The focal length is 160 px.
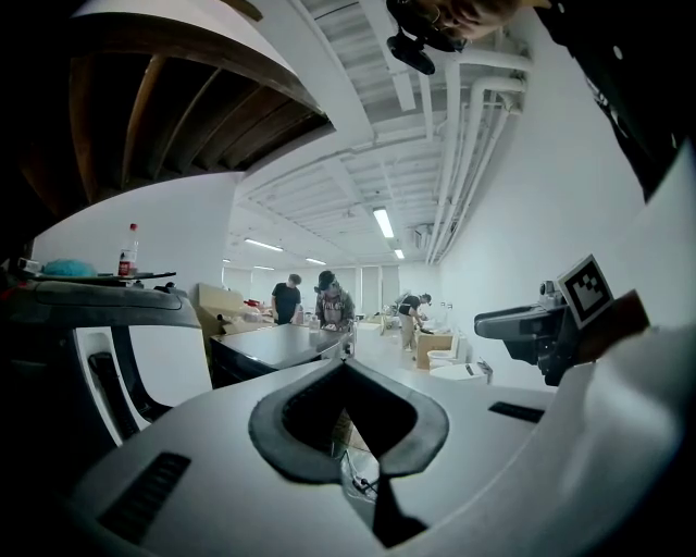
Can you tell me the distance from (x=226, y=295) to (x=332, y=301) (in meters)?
1.170

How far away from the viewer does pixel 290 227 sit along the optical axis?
11.403 ft

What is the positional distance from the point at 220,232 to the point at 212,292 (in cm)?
65.7

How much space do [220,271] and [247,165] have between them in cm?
131.2

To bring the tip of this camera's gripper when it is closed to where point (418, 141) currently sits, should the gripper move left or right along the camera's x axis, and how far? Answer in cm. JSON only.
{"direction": "right", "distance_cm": 58.2}

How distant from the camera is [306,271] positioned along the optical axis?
538.0 cm

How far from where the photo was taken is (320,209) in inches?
116.10

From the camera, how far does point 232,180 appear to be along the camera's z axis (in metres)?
1.531

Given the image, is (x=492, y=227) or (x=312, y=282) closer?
(x=492, y=227)

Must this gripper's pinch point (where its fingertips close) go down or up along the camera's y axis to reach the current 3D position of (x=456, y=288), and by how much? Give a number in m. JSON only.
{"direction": "down", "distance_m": 0.151}

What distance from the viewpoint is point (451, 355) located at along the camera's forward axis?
7.231 ft

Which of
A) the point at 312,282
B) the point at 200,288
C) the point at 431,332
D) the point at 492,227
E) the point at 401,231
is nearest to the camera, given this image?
the point at 200,288

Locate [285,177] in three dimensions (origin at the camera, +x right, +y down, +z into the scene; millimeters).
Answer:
(-699, -1174, 1646)

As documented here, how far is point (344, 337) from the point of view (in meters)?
0.855

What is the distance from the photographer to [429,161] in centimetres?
159.8

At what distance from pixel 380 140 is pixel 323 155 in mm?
551

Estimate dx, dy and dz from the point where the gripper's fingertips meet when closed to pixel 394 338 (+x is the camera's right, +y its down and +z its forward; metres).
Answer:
(1.401, 1.693, 4.418)

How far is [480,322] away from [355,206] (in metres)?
2.443

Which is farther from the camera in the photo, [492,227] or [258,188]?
[258,188]

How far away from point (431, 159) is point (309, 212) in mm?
2314

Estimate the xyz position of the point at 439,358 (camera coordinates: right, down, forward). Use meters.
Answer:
(1.455, 1.229, 2.191)

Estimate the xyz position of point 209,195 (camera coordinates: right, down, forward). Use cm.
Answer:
(-142.1, -87.7, 129.3)

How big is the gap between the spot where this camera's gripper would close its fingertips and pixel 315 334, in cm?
87.1

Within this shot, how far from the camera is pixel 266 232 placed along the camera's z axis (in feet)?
12.767

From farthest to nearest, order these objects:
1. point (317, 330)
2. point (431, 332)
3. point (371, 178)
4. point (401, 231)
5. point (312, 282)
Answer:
1. point (312, 282)
2. point (401, 231)
3. point (431, 332)
4. point (371, 178)
5. point (317, 330)

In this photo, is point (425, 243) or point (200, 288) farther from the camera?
point (425, 243)

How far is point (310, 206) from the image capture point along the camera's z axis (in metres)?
2.823
